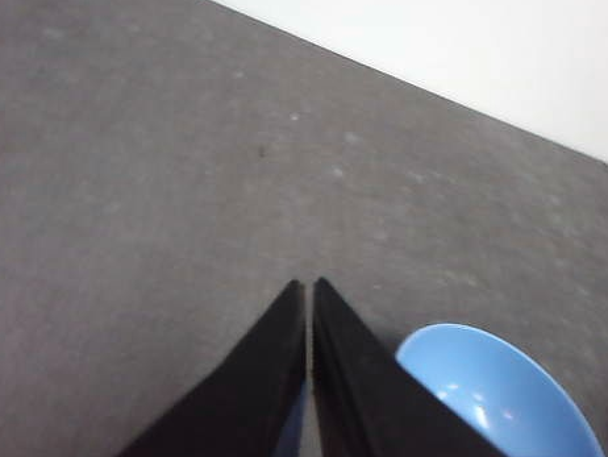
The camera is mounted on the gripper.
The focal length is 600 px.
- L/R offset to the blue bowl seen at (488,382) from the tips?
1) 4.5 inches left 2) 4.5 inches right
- 2
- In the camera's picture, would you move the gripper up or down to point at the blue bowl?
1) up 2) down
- 2
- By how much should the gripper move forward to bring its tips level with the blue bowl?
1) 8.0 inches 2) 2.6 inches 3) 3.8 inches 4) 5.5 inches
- 1
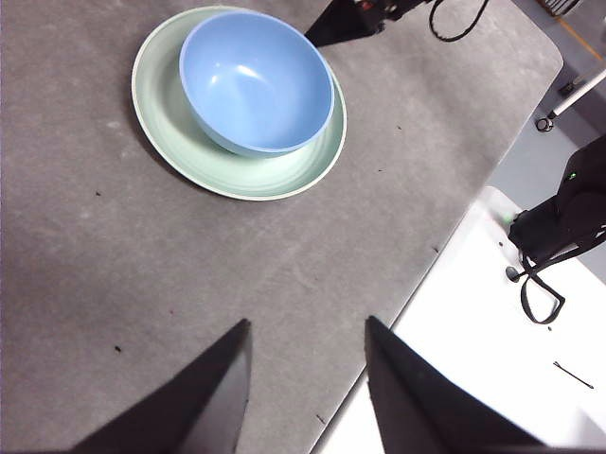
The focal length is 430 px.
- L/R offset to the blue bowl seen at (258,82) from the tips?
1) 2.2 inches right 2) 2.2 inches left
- 2
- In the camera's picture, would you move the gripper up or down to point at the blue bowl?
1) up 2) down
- 1
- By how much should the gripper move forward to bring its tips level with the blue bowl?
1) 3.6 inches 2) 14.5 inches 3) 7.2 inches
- 2
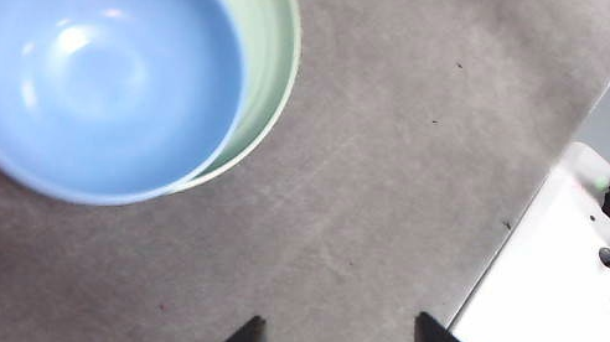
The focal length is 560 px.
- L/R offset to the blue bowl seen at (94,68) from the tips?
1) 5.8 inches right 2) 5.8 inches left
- 2
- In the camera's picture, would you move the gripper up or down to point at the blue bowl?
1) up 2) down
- 1
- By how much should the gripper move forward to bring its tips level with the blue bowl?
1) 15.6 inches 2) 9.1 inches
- 2
